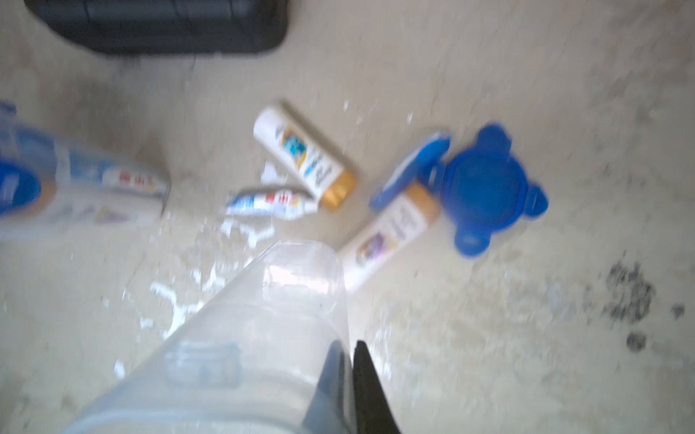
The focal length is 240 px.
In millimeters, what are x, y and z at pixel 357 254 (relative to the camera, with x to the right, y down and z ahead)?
(11, 35, 240)

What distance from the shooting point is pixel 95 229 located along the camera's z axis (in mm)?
290

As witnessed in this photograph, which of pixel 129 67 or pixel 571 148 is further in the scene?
pixel 129 67

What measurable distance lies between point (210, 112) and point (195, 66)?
56 mm

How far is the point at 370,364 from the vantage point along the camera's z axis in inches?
3.21

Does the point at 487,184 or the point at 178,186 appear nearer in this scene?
the point at 487,184

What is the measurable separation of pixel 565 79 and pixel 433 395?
339mm

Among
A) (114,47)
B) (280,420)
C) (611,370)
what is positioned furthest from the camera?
(114,47)

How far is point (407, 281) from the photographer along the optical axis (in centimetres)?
26.2

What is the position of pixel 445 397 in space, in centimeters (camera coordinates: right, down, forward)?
(10.4, 17.6, 25.4)

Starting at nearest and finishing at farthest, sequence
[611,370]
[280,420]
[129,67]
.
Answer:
[280,420]
[611,370]
[129,67]

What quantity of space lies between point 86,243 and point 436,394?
430 mm

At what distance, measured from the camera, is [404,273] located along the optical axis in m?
0.262

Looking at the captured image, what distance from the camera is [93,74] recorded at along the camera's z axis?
0.976 ft

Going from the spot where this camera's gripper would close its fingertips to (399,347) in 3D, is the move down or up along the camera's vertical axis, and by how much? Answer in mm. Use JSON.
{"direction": "down", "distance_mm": 79}

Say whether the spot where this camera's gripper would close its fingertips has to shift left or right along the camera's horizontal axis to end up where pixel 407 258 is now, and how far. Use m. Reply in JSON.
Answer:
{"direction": "right", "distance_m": 0.066}

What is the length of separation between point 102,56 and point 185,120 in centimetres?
12.9

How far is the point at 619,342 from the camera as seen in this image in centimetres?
24.4

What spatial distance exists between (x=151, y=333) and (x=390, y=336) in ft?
0.894

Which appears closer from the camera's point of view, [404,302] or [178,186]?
[404,302]

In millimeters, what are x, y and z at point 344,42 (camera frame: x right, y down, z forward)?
(-1, -182, 276)

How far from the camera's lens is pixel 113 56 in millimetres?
288

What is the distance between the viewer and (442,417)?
0.254 metres

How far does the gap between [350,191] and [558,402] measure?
0.289 m

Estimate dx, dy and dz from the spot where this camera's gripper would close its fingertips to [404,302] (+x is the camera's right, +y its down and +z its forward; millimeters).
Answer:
(63, 35, 166)

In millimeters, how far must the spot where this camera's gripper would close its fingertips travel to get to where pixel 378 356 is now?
192

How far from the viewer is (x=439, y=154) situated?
0.836 feet
